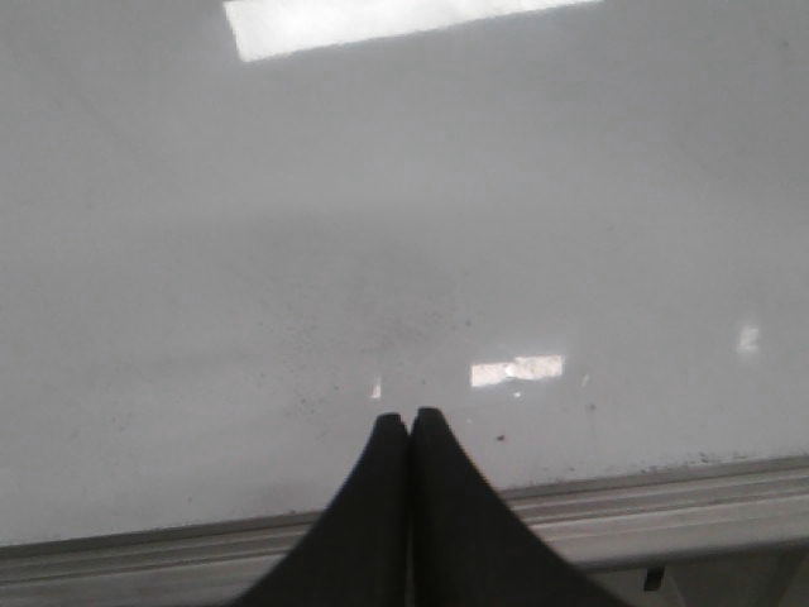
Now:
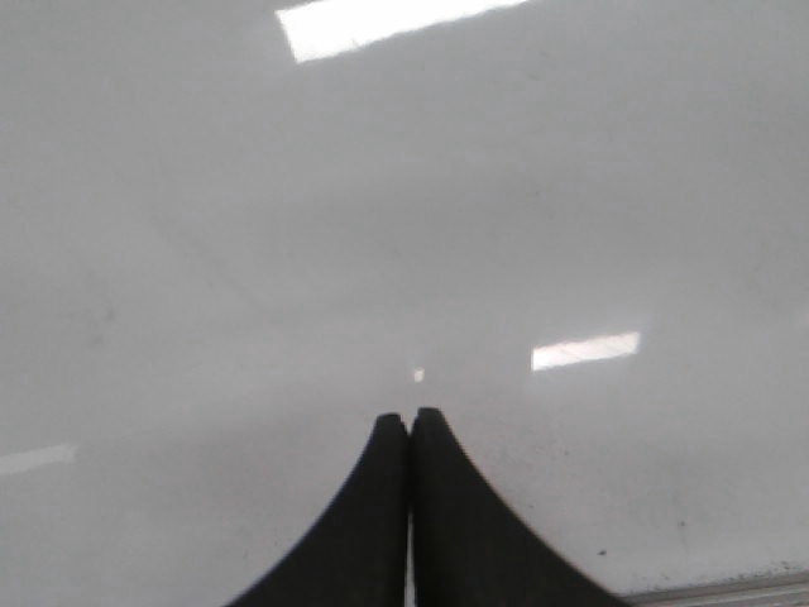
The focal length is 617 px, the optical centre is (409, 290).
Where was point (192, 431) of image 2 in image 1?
[22, 280]
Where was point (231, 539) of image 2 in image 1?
[60, 413]
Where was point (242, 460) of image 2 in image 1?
[81, 318]
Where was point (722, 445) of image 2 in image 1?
[642, 322]
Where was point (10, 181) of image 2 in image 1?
out of view
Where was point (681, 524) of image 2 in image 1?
[591, 409]
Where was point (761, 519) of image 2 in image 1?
[679, 406]
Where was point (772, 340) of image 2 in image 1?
[704, 208]
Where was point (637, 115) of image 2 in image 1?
out of view
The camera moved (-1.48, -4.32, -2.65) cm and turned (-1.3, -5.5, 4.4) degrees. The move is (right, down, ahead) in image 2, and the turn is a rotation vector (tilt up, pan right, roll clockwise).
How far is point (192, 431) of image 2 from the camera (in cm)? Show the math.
In image 1: (22, 280)
Lens distortion: small
Corrected for the turn = (22, 280) rotated by (1.3, 5.5, -4.4) degrees = (100, 293)
Shift in y = 293 - 431 = -138 px
Pixels from centre = 293 - 290 = 3 px
Depth = (focal length * move down - pixels from centre * move ahead) / shift = (617 * (-4.32) - 3 * (-2.65)) / (-138) = (-2665.44 - (-7.95)) / (-138) = -2657.49 / (-138) = 19.3 cm
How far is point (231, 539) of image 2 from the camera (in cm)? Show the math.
In image 1: (60, 413)
Lens distortion: small
Corrected for the turn = (60, 413) rotated by (1.3, 5.5, -4.4) degrees = (145, 416)
Shift in y = 416 - 539 = -123 px
Pixels from centre = 416 - 290 = 126 px
Depth = (focal length * move down - pixels from centre * move ahead) / shift = (617 * (-4.32) - 126 * (-2.65)) / (-123) = (-2665.44 - (-333.9)) / (-123) = -2331.54 / (-123) = 19.0 cm
